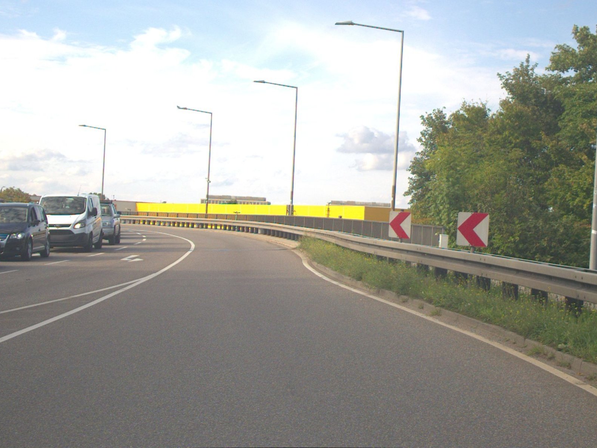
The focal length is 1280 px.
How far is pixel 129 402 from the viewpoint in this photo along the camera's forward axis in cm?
969

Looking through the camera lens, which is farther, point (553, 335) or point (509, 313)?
point (509, 313)

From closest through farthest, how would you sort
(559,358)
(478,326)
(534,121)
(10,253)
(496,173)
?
(559,358) < (478,326) < (10,253) < (496,173) < (534,121)

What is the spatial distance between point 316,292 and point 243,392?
12.1 metres

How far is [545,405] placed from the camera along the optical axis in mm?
9892

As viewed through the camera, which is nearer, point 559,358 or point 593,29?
point 559,358

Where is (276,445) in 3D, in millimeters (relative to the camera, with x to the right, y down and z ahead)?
(-140, 1403, 8144)

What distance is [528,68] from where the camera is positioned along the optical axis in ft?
156

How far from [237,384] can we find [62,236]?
3161cm

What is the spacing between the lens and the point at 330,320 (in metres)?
16.8

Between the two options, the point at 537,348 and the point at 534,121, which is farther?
the point at 534,121

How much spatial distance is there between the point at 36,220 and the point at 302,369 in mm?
26116

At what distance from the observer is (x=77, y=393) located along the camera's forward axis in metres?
10.2

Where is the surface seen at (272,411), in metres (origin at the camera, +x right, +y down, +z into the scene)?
(-0.19, 1.37, 9.36)

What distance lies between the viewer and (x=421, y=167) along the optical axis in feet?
162

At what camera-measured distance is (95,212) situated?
4264 cm

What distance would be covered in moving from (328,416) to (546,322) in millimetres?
5126

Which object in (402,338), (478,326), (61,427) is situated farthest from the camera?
(478,326)

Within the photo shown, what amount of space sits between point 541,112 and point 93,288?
87.4ft

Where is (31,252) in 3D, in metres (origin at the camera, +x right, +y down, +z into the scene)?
(-7.31, 0.77, 35.01)

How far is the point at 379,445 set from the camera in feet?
26.8

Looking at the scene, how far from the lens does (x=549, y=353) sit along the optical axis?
1296 centimetres

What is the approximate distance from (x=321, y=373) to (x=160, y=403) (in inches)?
84.3
